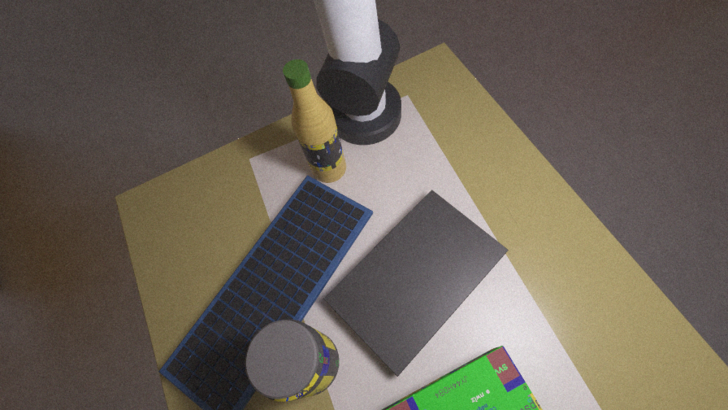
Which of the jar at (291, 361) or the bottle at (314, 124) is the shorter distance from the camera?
jar
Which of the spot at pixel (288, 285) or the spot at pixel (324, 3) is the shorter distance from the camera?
spot at pixel (324, 3)
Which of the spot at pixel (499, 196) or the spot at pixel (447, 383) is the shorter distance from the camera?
spot at pixel (447, 383)
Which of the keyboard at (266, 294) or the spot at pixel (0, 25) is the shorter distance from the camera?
keyboard at (266, 294)
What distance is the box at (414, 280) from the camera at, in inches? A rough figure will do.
21
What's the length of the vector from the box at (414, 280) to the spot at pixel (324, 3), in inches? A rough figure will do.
15
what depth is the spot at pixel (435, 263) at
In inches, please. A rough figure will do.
21
